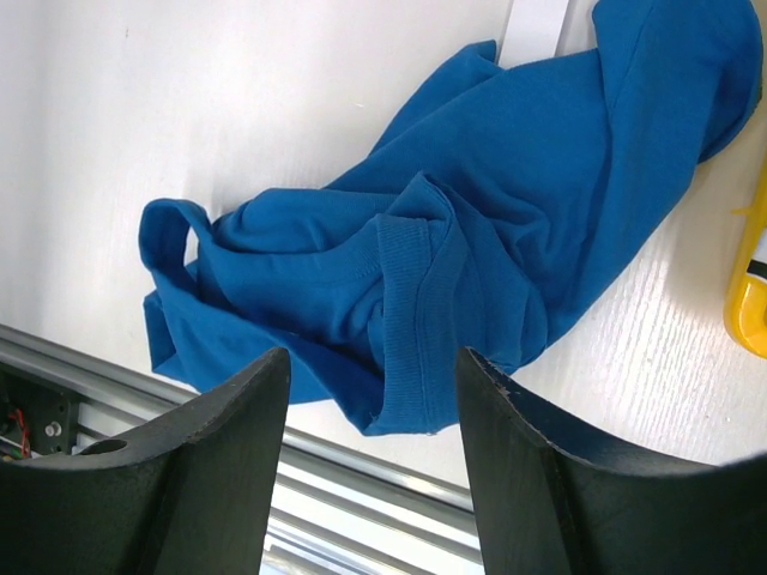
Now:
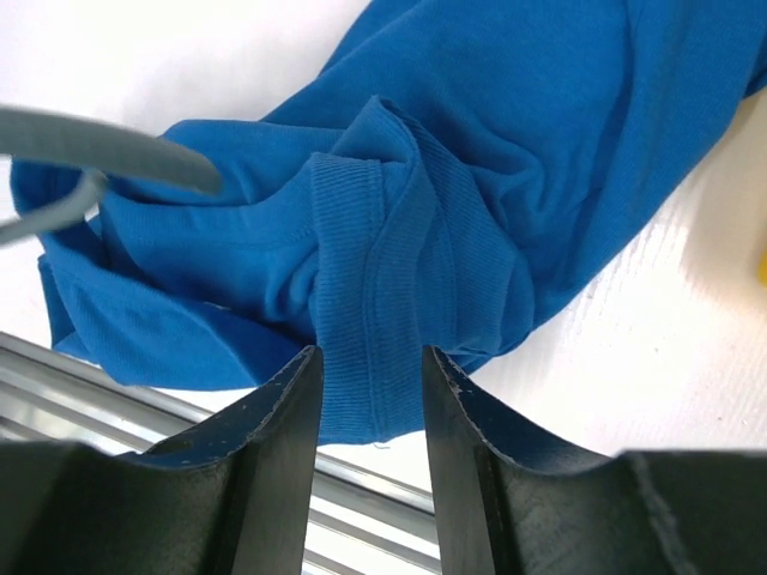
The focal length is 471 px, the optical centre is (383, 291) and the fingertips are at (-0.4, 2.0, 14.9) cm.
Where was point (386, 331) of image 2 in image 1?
[433, 343]
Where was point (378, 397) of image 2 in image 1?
[428, 393]
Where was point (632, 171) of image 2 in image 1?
[617, 220]
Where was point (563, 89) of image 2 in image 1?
[561, 160]
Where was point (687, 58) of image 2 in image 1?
[653, 135]
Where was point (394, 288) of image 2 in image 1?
[438, 311]
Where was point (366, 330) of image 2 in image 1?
[419, 342]
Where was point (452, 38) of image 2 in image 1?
[475, 126]
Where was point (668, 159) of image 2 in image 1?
[644, 210]
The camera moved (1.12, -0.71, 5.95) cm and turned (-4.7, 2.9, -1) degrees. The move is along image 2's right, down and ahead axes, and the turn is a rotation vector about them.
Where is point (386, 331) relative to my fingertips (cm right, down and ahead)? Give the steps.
Same point in image 1: (433, 343)
Lens distortion: small
With the camera's turn undone = (433, 343) rotated by (4.7, -2.9, 1) degrees = (408, 305)
Shift in y = 305 - 331 = -26 px
Pixels from centre = 305 - 291 = 14 px
Depth = (focal length * move down - pixels from centre * move ahead) / shift = (471 * (-0.71) - 14 * 5.95) / (-26) = (-334.41 - 83.3) / (-26) = -417.71 / (-26) = 16.1 cm
Right of the camera = (x - centre x) * depth / focal length = (386 - 383) * 16.1 / 471 = 0.1 cm
Down from the camera = (y - centre y) * depth / focal length = (331 - 291) * 16.1 / 471 = 1.4 cm
From the fingertips = (right, down, depth) - fingertips = (0.1, 1.4, 16.1) - (-0.4, 2.0, 14.9) = (0.5, -0.6, 1.2) cm
Would the fingertips close on that exact spot? maybe
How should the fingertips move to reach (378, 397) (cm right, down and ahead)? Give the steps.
Same point in image 1: (428, 393)
Lens distortion: small
With the camera's turn undone = (428, 393) rotated by (4.7, -2.9, 1) degrees = (402, 353)
Shift in y = 353 - 397 = -44 px
Pixels from centre = 353 - 291 = 62 px
Depth = (focal length * move down - pixels from centre * move ahead) / shift = (471 * (-0.71) - 62 * 5.95) / (-44) = (-334.41 - 368.9) / (-44) = -703.31 / (-44) = 16.0 cm
Right of the camera = (x - centre x) * depth / focal length = (378 - 383) * 16.0 / 471 = -0.2 cm
Down from the camera = (y - centre y) * depth / focal length = (397 - 291) * 16.0 / 471 = 3.6 cm
From the fingertips = (right, down, depth) - fingertips = (-0.2, 3.6, 16.0) - (-0.4, 2.0, 14.9) = (0.2, 1.6, 1.1) cm
Would the fingertips close on that exact spot? no
